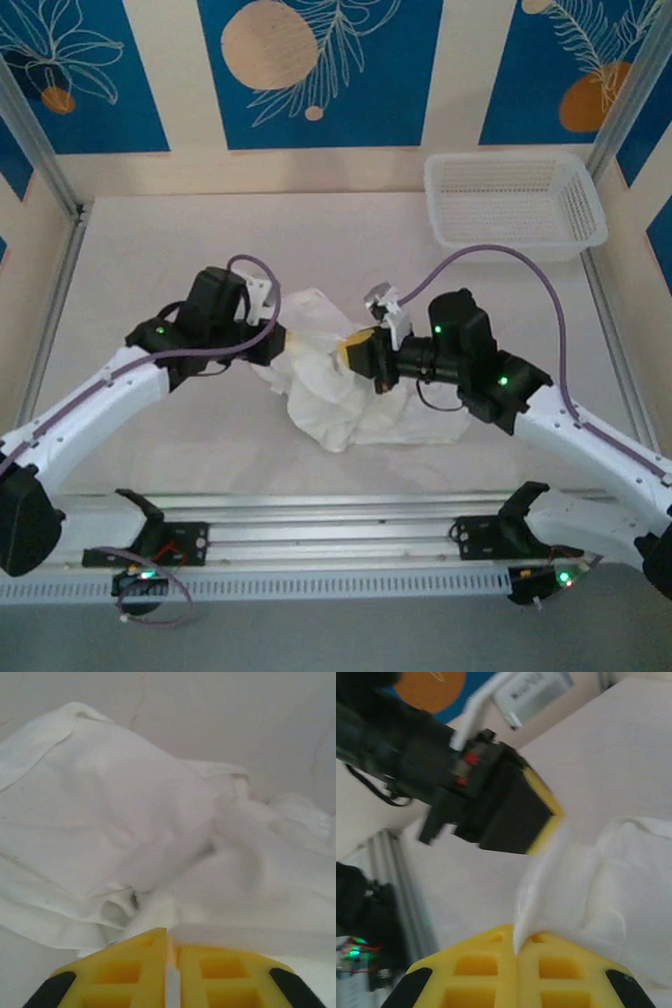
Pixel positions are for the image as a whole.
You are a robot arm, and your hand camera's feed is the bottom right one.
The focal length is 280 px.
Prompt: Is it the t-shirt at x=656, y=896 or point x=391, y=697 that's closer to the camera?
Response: Point x=391, y=697

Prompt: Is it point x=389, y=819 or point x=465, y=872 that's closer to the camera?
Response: Point x=465, y=872

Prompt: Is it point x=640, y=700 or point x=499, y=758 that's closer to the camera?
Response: Point x=499, y=758

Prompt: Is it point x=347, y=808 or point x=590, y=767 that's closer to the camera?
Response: Point x=590, y=767

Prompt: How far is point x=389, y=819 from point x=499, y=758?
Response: 603mm

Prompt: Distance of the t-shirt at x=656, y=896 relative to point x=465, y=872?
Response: 300mm

